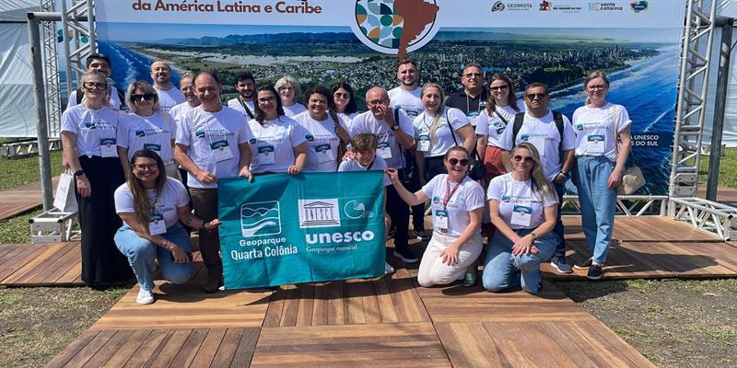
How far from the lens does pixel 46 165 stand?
6.18 metres

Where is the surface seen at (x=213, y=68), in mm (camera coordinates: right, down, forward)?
(-1965, -1464, 6598)

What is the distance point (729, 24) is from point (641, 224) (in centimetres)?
274

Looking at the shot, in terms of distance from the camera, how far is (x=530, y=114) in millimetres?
4469

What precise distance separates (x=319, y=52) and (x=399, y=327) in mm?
4201

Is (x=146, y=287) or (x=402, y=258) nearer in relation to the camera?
(x=146, y=287)

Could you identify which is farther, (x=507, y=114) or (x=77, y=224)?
(x=77, y=224)

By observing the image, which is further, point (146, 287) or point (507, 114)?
point (507, 114)

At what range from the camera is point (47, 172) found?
245 inches

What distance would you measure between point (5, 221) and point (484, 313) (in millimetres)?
6627

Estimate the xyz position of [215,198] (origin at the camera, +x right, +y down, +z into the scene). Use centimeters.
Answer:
(-120, 11, 408)

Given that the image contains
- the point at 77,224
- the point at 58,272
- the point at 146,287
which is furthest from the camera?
the point at 77,224

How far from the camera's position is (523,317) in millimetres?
3609

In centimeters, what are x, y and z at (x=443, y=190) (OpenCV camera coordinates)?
(59, 5, 411)

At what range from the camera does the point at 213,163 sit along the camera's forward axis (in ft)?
13.1

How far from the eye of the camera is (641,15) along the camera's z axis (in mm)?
6746

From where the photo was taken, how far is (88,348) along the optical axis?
315cm

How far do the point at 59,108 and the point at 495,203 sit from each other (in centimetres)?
1446

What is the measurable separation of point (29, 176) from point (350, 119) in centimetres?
940

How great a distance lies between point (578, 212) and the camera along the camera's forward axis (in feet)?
23.6

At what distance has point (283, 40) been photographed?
6516mm

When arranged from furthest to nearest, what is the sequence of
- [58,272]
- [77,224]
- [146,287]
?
[77,224], [58,272], [146,287]

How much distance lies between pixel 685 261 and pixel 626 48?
309cm
